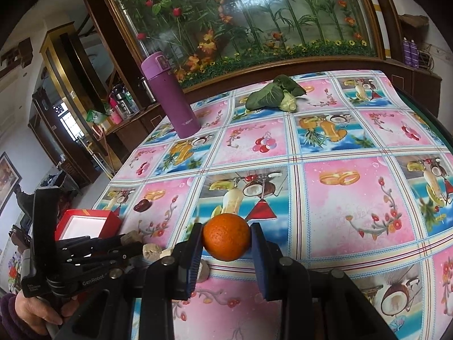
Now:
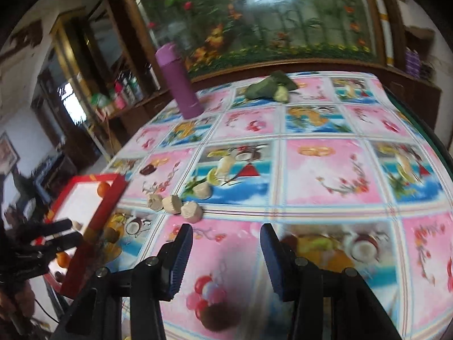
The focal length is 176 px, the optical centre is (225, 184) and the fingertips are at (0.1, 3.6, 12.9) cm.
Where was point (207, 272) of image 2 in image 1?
out of view
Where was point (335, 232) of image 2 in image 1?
[367, 286]
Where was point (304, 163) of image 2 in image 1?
[328, 196]
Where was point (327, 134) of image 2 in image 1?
[349, 151]
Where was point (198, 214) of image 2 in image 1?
[204, 271]
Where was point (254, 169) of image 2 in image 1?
[269, 208]
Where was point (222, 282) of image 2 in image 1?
out of view
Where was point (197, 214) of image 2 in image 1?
[203, 272]
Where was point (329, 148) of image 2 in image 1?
[354, 172]
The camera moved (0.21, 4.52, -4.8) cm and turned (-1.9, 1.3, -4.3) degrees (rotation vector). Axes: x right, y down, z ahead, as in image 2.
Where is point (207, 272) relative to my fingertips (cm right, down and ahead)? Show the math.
Match in image 1: out of view, so can't triangulate
Depth: about 15.8 cm
Right of the camera: about -1.7 cm
Down from the camera: about 8.7 cm
Offset = (right, down, depth) - fingertips = (-1.7, 8.7, 15.8) - (0.1, 3.6, 12.9) = (-1.8, 5.1, 2.9) cm
Between the fingers? no
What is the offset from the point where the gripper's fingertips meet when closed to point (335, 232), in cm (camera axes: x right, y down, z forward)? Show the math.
Match in image 1: (367, 286)
Lens distortion: too large to triangulate
Depth: about 14.5 cm
Right of the camera: about 10.9 cm
Down from the camera: about 4.7 cm
Offset = (right, down, depth) - fingertips = (10.9, 4.7, 14.5) - (0.1, 3.6, 12.9) = (10.8, 1.1, 1.6) cm
Between the fingers? no
